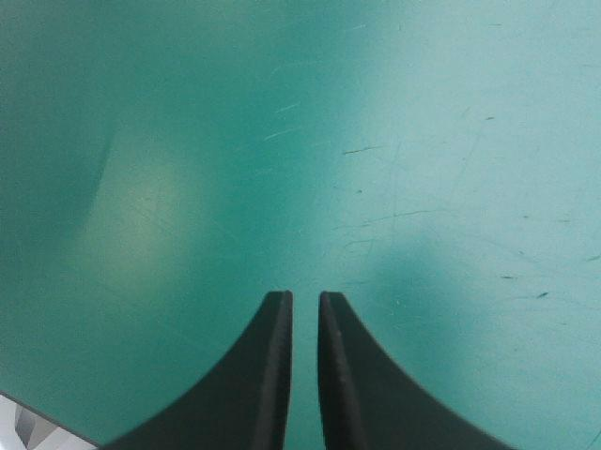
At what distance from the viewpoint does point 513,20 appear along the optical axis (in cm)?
26.1

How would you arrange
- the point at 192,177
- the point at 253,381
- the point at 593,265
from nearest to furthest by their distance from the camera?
1. the point at 253,381
2. the point at 593,265
3. the point at 192,177

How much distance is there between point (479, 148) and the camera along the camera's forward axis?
0.856 feet

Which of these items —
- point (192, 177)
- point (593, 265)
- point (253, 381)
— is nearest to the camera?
point (253, 381)

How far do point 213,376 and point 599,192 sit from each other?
23.8 centimetres

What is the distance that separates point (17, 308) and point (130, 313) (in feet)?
0.281

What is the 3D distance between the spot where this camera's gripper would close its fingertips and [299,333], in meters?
0.158

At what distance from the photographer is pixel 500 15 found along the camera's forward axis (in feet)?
0.860

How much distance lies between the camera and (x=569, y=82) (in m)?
0.254

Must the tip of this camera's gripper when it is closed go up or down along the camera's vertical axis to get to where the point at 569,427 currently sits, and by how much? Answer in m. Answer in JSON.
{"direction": "down", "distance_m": 0.082}

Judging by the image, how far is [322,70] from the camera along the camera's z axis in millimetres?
286

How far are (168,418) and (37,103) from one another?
0.332m

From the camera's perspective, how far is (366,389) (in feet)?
0.248

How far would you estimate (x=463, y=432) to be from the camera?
63 millimetres

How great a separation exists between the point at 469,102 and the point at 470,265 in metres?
0.091

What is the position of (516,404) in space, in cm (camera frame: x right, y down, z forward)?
(11.3, 10.5, 24.4)

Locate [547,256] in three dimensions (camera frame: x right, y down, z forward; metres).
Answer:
(0.129, 0.028, 0.243)

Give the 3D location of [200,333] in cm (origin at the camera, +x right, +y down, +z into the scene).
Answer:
(-6.1, 8.1, 28.8)

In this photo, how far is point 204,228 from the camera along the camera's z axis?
295mm

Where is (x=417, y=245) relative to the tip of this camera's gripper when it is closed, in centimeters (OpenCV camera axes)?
(6.6, -0.8, 14.1)

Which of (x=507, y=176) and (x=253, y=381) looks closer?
(x=253, y=381)

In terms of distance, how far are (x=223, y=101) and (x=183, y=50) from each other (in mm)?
47

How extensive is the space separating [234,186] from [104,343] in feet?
0.436

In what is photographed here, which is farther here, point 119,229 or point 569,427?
point 119,229

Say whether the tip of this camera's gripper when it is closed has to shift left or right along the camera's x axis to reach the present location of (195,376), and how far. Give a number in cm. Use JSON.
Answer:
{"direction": "left", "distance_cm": 6.5}

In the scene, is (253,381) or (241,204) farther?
(241,204)

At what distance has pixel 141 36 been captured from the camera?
0.319m
